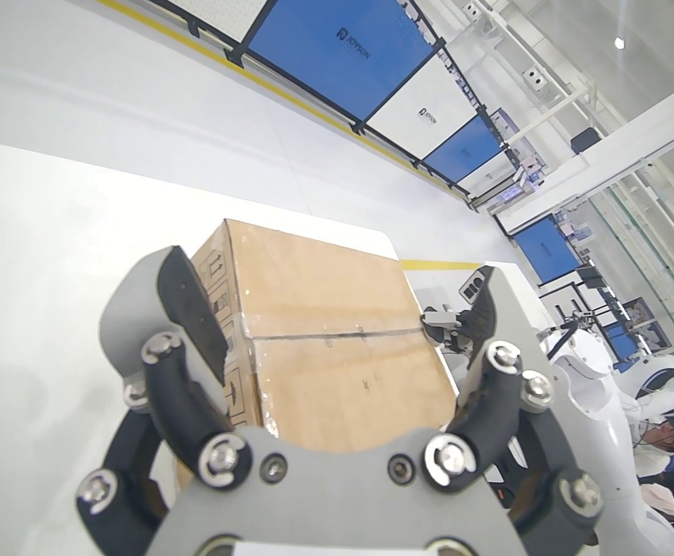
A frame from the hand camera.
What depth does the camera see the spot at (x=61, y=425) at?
10.2 in
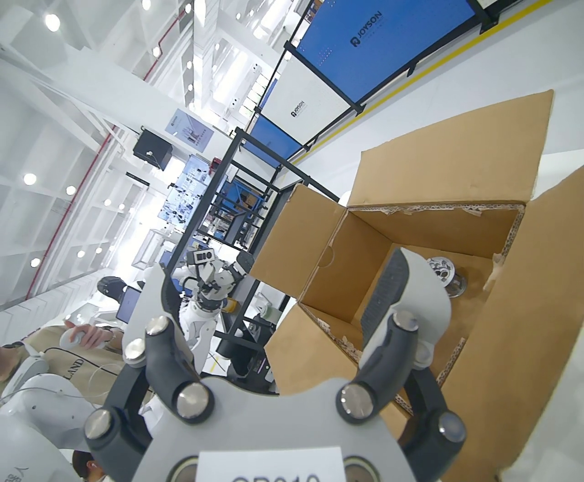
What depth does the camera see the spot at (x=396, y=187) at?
13.7 in
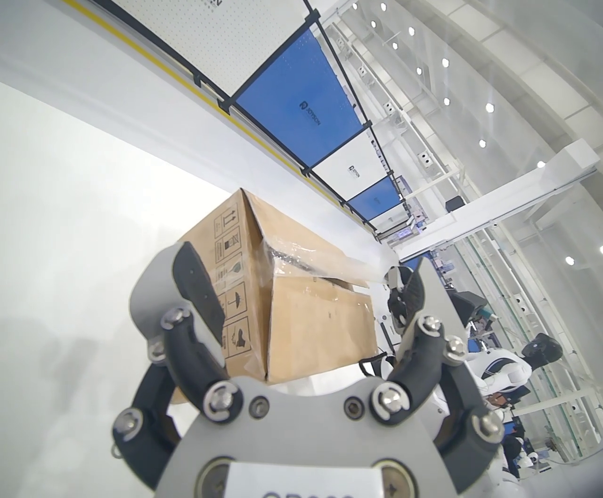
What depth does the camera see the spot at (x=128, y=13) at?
55.0 in
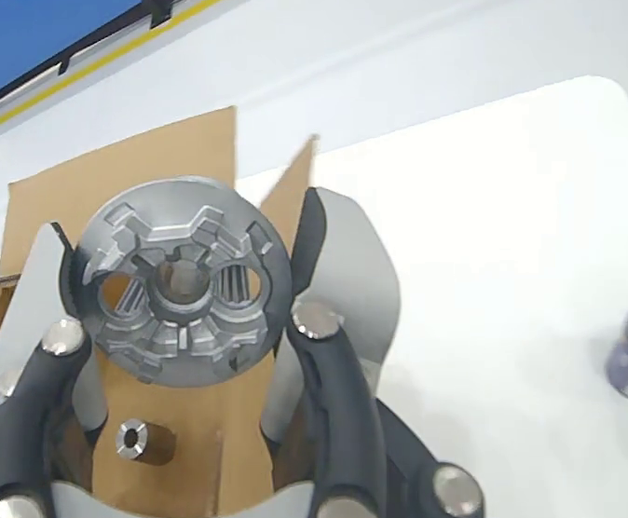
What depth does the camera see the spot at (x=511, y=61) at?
53.7 in
